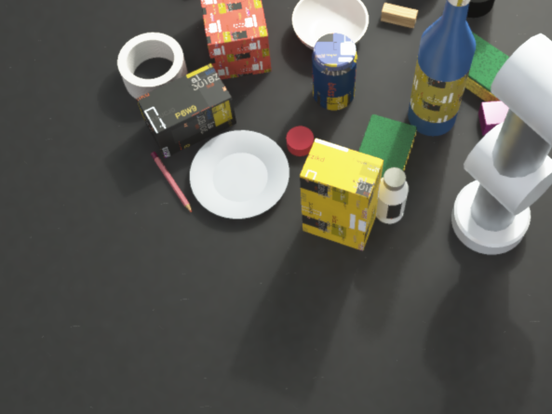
- The bottle at pixel (443, 65) is how far from the camera? No need to be exact. Say it as you would aloud.
- One thousand one hundred millimetres
- how far away is the bottle at pixel (443, 65) from the spot at pixel (249, 182)
No need to be exact. Say it as you would aloud.
- Three hundred forty millimetres
- Does the spot at pixel (465, 33) lie beyond 800 millimetres of the camera? (Y/N)
- Y
- What's the camera depth reading for the spot at pixel (507, 103)? No need to be exact. Say it as you would aloud.
- Eight hundred ninety-six millimetres
